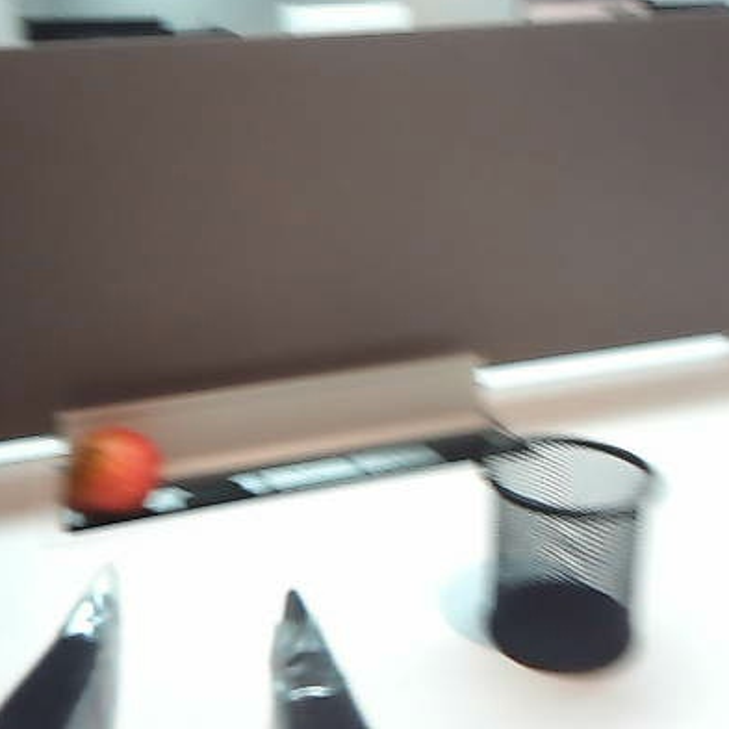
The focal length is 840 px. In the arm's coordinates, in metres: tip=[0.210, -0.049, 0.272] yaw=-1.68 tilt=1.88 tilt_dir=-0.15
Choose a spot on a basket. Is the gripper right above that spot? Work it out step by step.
Basket: pixel (568, 548)
Going straight down, the gripper lands: below the picture
Offset right in the picture ≈ 0.139 m
Offset up in the picture ≈ 0.310 m
Picture right, in the arm's axes = (cos(yaw), sin(yaw)) = (cos(-1.68), sin(-1.68)) = (-0.109, -0.994)
Picture up, in the arm's axes = (-sin(yaw), cos(yaw)) = (0.994, -0.109)
Move = offset right · picture right + offset up · picture up = 0.139 · (-0.109, -0.994) + 0.310 · (0.994, -0.109) = (0.293, -0.172) m
Target = tip + move = (0.210, -0.049) + (0.293, -0.172) = (0.503, -0.221) m
Length of the move = √(0.293² + (-0.172)²) = 0.340 m
Lined up (within 0.02 m)? 0.340 ≥ 0.02, so no
